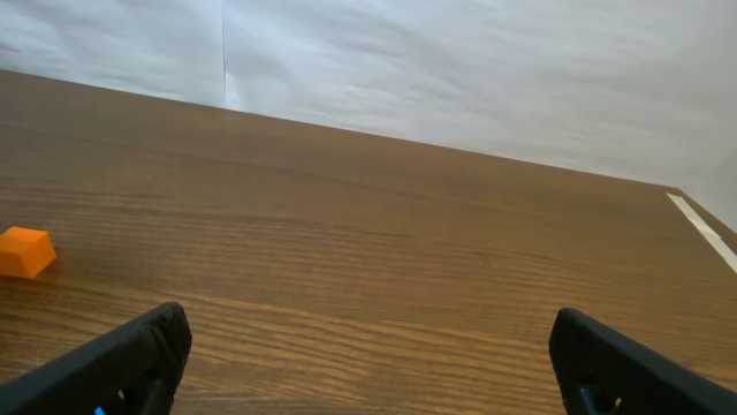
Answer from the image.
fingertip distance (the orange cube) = 31 cm
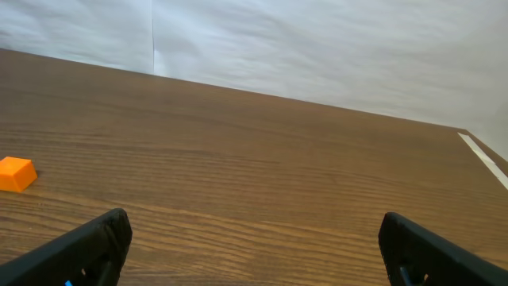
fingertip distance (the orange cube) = 31 cm
